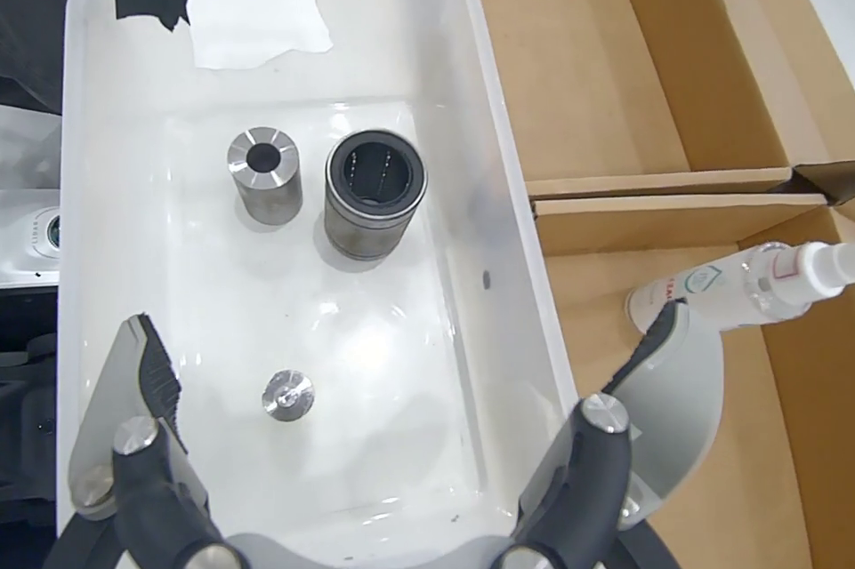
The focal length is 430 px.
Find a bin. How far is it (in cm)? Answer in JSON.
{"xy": [68, 210], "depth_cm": 16.4}
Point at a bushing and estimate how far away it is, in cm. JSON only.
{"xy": [266, 178], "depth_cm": 22.7}
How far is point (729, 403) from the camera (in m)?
0.283
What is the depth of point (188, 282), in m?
0.259
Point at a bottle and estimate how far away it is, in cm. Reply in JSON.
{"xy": [760, 280], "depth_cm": 19.7}
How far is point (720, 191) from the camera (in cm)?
25.3
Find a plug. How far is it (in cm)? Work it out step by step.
Pixel: (287, 396)
Endpoints: (274, 418), (303, 374)
Span in the image = √((303 − 274)² + (418 − 374)²) = 53 px
True span ≈ 2.4 cm
Distance = focal length × true span / span in the image = 430 × 2.4 / 53 = 19.5 cm
